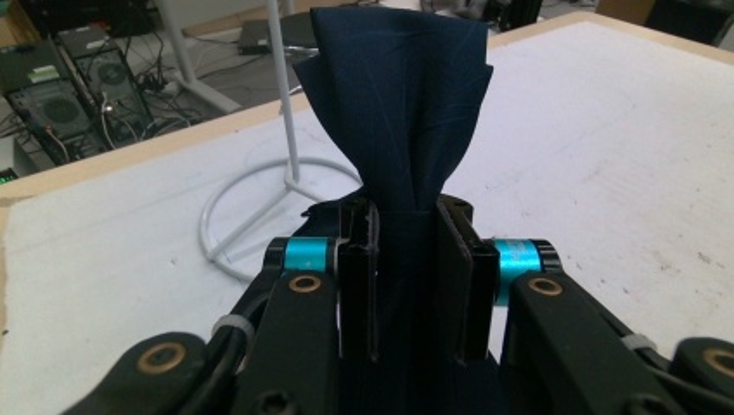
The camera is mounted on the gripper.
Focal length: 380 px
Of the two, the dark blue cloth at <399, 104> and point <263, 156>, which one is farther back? Point <263, 156>.
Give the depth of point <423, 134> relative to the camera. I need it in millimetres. 84 mm.
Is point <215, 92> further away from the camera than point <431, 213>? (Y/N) Y.
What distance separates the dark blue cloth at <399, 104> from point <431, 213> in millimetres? 25 mm.
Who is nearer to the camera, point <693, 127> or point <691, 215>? Point <691, 215>.
